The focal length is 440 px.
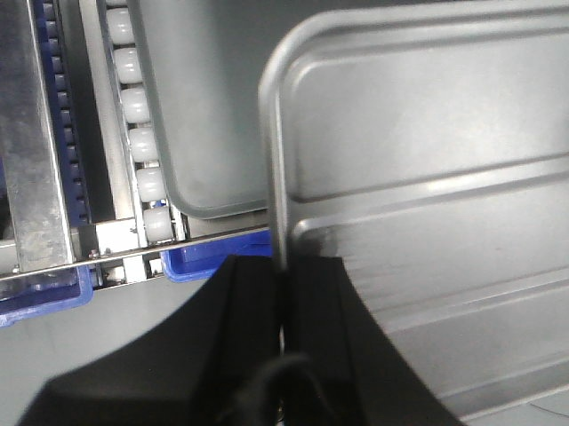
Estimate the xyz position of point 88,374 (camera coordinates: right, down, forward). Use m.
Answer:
(-0.026, 0.025, 0.062)

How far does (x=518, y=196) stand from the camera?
0.153 meters

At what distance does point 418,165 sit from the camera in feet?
0.442

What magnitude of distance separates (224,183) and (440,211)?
248 mm

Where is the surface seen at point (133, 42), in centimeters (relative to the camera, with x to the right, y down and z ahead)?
(-11.4, -12.4, 36.0)

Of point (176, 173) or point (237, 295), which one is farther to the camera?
point (176, 173)

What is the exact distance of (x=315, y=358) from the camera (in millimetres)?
75

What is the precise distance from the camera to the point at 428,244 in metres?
0.145

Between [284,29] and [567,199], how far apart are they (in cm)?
29.0

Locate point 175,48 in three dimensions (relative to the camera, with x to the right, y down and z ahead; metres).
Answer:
(-0.082, -0.122, 0.368)

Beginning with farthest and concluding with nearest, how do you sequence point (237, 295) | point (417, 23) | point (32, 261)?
point (32, 261), point (417, 23), point (237, 295)

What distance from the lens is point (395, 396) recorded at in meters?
0.064

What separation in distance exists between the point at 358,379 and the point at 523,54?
11.9 centimetres

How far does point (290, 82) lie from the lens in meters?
0.114

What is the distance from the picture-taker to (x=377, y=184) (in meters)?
0.131

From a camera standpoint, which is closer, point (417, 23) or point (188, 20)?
point (417, 23)

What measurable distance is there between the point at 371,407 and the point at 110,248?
322 mm

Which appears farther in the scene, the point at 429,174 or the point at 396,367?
the point at 429,174

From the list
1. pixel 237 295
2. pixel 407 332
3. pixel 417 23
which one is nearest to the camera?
pixel 237 295

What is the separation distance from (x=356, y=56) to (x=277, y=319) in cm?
7.1

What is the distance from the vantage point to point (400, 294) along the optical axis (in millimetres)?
147

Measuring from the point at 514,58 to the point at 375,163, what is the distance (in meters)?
0.056

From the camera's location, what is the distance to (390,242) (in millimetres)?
140
